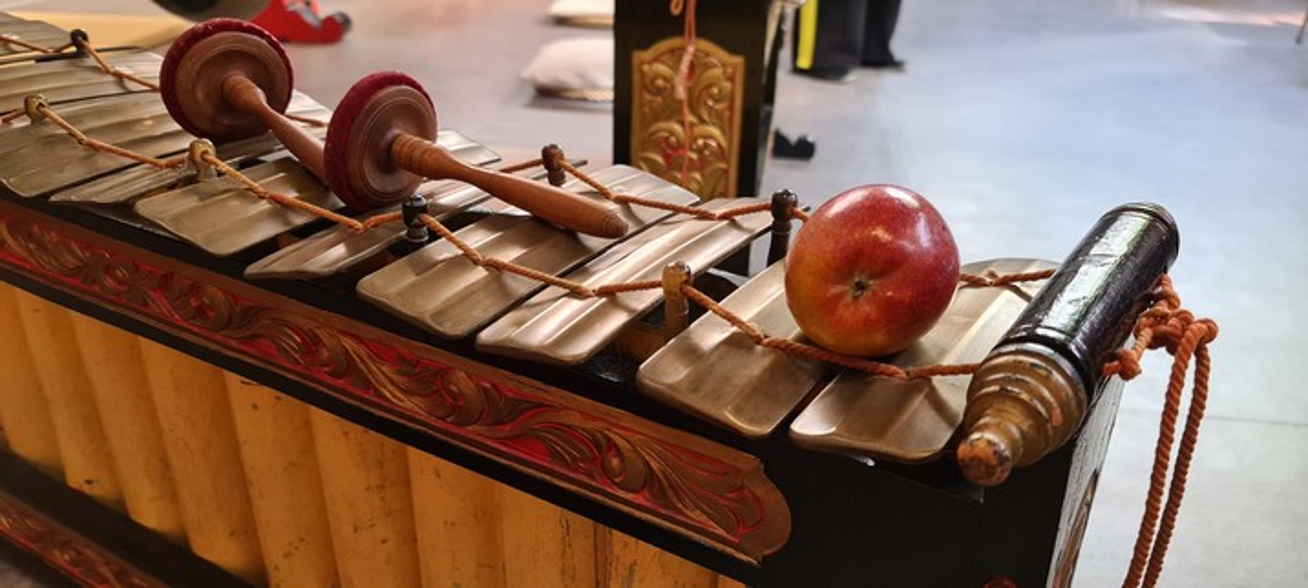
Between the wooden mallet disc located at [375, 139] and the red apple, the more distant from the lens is the wooden mallet disc.
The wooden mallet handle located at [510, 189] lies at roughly 81cm from the camera.
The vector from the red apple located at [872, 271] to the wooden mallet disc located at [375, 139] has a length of 30cm.
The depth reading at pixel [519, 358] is 72cm.
